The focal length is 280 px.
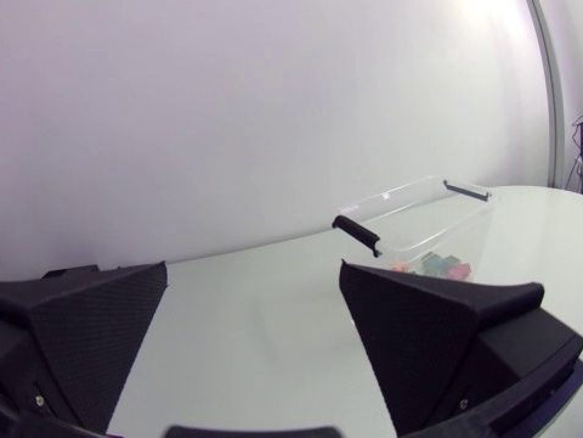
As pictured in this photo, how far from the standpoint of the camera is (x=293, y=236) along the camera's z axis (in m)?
0.804

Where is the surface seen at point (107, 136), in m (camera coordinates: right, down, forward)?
(-0.489, -0.216, 0.594)

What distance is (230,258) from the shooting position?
0.748 metres

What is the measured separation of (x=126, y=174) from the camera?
646 mm

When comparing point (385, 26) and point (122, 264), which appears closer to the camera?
point (385, 26)

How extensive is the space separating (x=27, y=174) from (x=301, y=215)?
89.7cm

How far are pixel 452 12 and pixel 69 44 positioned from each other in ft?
3.962

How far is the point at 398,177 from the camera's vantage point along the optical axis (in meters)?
0.798

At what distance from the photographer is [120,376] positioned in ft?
0.203

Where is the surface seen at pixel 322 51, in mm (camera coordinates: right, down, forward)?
(94, -428, 619)

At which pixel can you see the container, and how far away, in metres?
(436, 213), 0.549 metres

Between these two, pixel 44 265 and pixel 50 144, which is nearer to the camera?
pixel 50 144

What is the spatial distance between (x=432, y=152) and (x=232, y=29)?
2.276ft

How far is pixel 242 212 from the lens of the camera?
29.46 inches

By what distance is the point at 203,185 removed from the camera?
700 mm

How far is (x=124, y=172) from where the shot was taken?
0.641 m

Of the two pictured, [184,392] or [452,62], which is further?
[452,62]

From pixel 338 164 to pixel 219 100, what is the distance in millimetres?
363
